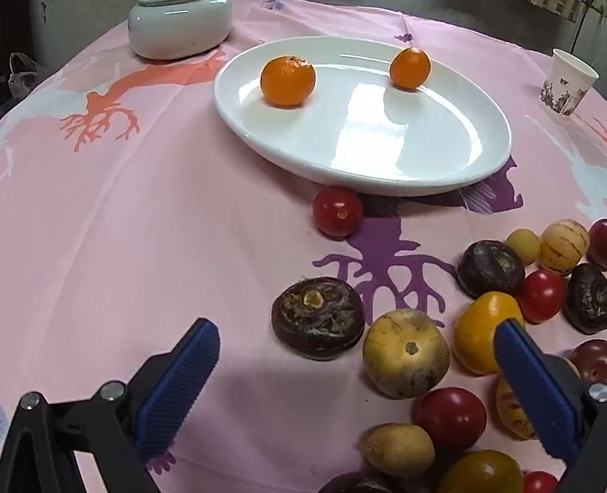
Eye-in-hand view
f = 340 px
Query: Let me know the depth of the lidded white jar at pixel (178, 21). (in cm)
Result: 30.1cm.
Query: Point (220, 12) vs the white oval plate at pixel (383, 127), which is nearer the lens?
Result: The white oval plate at pixel (383, 127).
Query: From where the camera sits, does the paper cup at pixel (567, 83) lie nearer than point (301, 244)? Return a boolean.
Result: False
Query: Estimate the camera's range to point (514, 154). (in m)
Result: 0.271m.
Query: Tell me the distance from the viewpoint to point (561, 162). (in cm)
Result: 27.2cm.
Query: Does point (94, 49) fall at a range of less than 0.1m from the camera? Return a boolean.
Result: False
